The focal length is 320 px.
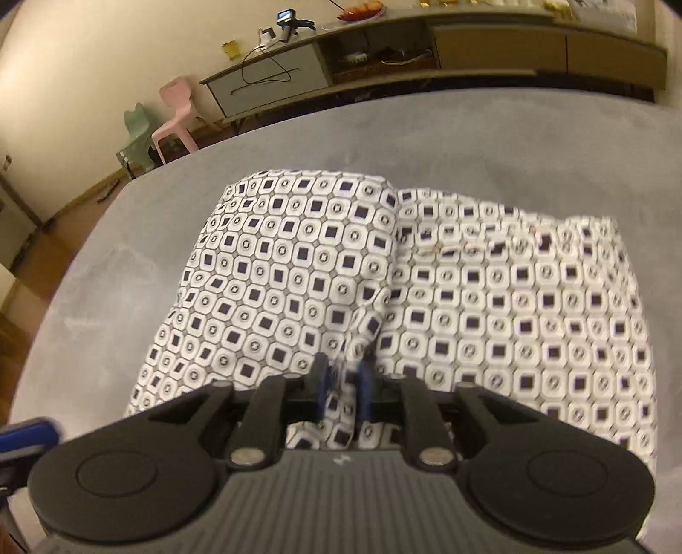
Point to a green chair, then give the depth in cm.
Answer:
(136,136), 161.3 cm

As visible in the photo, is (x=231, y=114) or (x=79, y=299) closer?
(x=79, y=299)

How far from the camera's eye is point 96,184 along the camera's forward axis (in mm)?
2227

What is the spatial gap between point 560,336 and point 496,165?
152 millimetres

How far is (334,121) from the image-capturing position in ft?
1.128

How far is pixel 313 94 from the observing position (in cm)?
123.6

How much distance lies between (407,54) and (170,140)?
1.553 m

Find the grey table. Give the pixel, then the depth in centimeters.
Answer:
[511,141], 23.2 centimeters

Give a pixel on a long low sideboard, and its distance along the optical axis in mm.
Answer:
[468, 43], 876 mm

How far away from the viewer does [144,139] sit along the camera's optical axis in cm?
161.7

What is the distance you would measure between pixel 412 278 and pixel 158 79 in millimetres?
2248

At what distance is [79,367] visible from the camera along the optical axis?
25.0 cm

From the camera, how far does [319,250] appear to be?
173 mm

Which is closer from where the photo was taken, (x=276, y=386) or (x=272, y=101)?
(x=276, y=386)

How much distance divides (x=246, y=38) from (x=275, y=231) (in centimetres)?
180.0

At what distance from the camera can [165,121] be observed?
1730 mm

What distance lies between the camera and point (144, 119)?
1.614 m

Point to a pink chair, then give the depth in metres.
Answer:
[179, 111], 1.577 metres

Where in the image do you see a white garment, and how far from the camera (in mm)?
(298,264), 174 mm

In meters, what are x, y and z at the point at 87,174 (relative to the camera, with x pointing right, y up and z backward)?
(-2.411, 1.155, -2.121)

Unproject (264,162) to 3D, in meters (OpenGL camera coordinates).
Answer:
(-0.089, 0.154, -0.335)

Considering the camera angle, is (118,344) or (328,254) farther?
(118,344)
